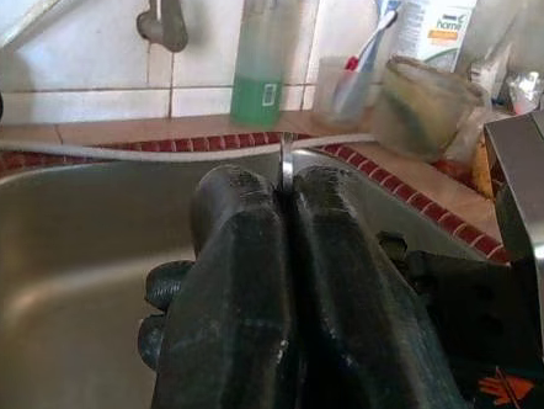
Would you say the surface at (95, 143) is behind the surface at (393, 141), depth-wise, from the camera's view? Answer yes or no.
No
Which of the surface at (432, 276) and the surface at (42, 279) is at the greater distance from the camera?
The surface at (42, 279)
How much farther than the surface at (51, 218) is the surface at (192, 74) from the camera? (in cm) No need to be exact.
11 centimeters
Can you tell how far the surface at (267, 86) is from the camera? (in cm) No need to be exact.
58 centimeters
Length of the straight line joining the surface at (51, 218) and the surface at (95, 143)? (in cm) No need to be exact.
9 centimeters
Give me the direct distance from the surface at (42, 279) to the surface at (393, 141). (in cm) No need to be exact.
41 centimeters
